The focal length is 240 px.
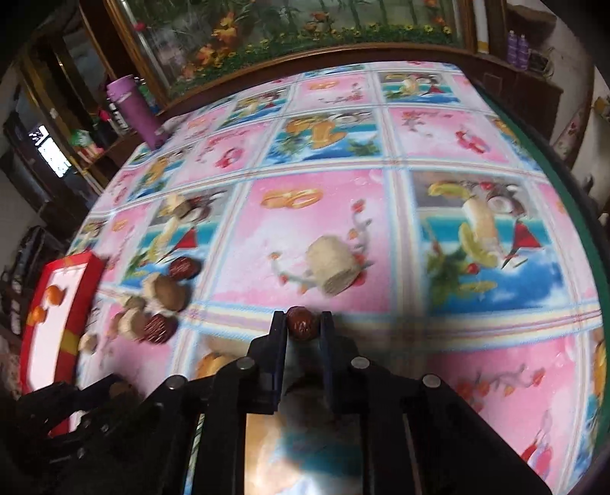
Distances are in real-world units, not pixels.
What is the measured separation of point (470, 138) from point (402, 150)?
9.3 cm

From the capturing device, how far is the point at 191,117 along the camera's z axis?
0.48 m

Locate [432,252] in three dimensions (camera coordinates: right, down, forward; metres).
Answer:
(0.083, -0.003, 0.134)

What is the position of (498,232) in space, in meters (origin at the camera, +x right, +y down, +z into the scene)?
(0.142, -0.018, 0.125)

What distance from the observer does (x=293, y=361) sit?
0.12 metres

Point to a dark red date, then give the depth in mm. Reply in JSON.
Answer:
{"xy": [302, 323], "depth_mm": 116}

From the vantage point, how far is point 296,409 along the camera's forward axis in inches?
4.18

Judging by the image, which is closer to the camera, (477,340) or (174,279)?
(477,340)

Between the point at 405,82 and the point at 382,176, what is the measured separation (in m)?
0.27

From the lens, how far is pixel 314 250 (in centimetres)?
13.2

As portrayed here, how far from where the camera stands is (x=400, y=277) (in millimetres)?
132

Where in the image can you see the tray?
(82, 300)

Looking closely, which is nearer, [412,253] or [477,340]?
[477,340]

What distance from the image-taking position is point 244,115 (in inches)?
14.16

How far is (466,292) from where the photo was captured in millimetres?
114

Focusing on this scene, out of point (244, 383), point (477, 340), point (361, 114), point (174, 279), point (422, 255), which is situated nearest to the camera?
point (244, 383)

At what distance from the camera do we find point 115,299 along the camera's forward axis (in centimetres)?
19.3

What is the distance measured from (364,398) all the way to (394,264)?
0.09 meters

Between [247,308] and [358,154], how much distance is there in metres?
0.17
